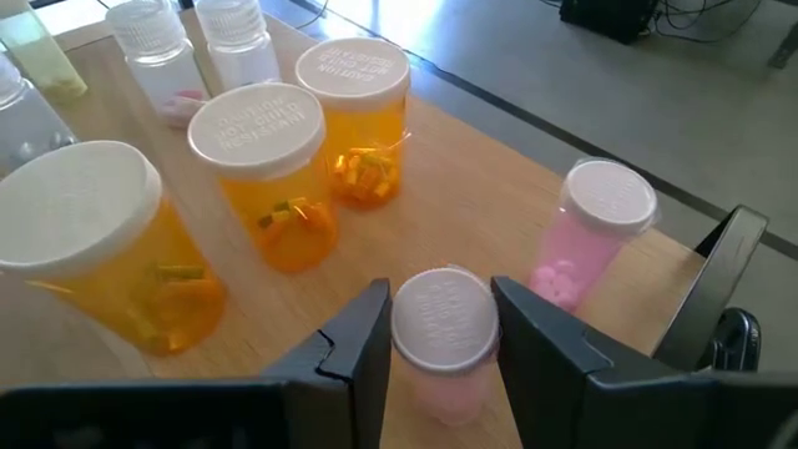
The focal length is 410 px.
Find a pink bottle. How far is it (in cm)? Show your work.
Pixel: (444, 318)
Edge pixels: (395, 346), (496, 346)
Size in pixels = 496 - 395 = 101 px
Real size ≈ 2.3 cm
Distance = focal length * real size / size in pixels = 410 * 2.3 / 101 = 9.3 cm
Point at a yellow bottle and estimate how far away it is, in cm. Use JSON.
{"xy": [353, 70], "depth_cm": 15.7}
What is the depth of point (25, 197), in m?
0.110
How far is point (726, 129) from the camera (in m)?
1.810
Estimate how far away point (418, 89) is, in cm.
200.1
